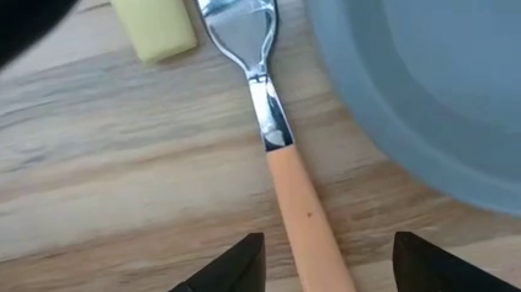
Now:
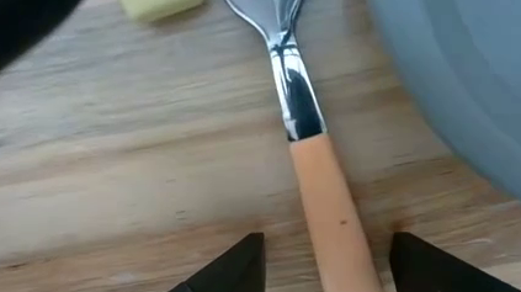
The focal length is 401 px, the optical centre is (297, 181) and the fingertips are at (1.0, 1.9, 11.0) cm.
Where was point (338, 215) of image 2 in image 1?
[305, 209]
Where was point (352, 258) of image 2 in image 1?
[320, 245]
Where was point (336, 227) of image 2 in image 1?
[305, 219]
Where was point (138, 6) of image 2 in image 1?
[147, 49]
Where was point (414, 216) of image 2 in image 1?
[372, 209]
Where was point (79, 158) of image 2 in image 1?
[104, 168]
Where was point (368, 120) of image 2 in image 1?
[330, 132]
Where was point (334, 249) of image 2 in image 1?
[304, 237]
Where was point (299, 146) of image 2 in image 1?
[273, 155]
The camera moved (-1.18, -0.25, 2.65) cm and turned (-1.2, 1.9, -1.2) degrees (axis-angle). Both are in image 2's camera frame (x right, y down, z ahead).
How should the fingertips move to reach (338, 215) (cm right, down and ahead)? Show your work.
In image 1: (305, 209)
Lens distortion: small
Without the rotation = (305, 209) rotated by (1.2, -1.9, 1.2) degrees = (291, 201)
Disparity in x = 291 - 338 = -47 px
Pixels from centre = 291 - 297 = -6 px
Depth = (focal length * move right - pixels from centre * move ahead) / disparity = (401 * (-1.18) - (-6) * 2.65) / (-47) = (-473.18 - (-15.9)) / (-47) = -457.28 / (-47) = 9.7 cm
Right of the camera = (x - centre x) * depth / focal length = (338 - 297) * 9.7 / 401 = 1.0 cm
Down from the camera = (y - centre y) * depth / focal length = (215 - 181) * 9.7 / 401 = 0.8 cm
From the fingertips = (right, down, depth) - fingertips = (1.0, 0.8, 9.7) - (1.0, 1.9, 11.0) = (0.0, -1.1, -1.3) cm
Would closing now pinch that exact spot? maybe
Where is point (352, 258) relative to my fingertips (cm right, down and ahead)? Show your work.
In image 1: (320, 245)
Lens distortion: small
Without the rotation = (320, 245) rotated by (1.2, -1.9, 1.2) degrees = (305, 237)
Disparity in x = 305 - 352 = -47 px
Pixels from centre = 305 - 297 = 8 px
Depth = (focal length * move right - pixels from centre * move ahead) / disparity = (401 * (-1.18) - 8 * 2.65) / (-47) = (-473.18 - 21.2) / (-47) = -494.38 / (-47) = 10.5 cm
Right of the camera = (x - centre x) * depth / focal length = (352 - 297) * 10.5 / 401 = 1.4 cm
Down from the camera = (y - centre y) * depth / focal length = (258 - 181) * 10.5 / 401 = 2.0 cm
From the fingertips = (right, down, depth) - fingertips = (1.4, 2.0, 10.5) - (1.0, 1.9, 11.0) = (0.4, 0.1, -0.5) cm
Would closing now pinch that exact spot? yes
